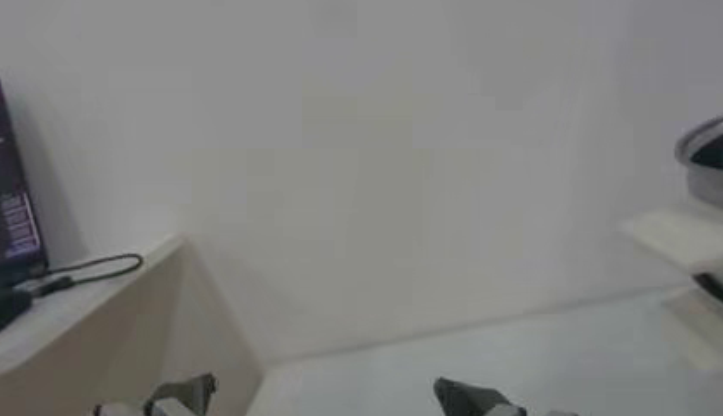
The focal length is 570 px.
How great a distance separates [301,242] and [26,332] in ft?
1.082

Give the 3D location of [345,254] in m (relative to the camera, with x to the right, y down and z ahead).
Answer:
(-0.021, 0.057, 0.695)

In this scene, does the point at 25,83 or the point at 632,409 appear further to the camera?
the point at 25,83

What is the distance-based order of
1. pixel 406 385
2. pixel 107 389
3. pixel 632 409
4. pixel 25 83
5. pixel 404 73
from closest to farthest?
pixel 632 409 → pixel 406 385 → pixel 404 73 → pixel 25 83 → pixel 107 389

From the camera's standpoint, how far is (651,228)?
32.5cm

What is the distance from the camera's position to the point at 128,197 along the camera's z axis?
713mm

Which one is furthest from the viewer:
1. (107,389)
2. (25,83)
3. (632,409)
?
(107,389)

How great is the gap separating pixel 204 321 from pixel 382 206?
0.286 meters

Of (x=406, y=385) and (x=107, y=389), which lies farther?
(x=107, y=389)

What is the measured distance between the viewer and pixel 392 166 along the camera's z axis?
2.185 feet

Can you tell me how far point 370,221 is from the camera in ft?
2.240

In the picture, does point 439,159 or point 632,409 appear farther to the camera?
point 439,159

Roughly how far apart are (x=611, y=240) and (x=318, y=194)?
333 millimetres

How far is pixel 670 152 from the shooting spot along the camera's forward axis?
24.79 inches

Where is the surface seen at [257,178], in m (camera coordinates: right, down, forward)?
(-0.128, -0.035, 0.688)

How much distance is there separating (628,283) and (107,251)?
64.3 cm

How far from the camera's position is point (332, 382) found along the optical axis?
646 mm

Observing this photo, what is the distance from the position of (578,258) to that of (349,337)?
285 mm

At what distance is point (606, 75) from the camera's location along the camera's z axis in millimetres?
622

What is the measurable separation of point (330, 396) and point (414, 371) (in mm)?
97

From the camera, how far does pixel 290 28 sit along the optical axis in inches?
25.55

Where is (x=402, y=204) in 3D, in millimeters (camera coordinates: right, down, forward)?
(46, -3, 673)

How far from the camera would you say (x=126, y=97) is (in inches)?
27.06
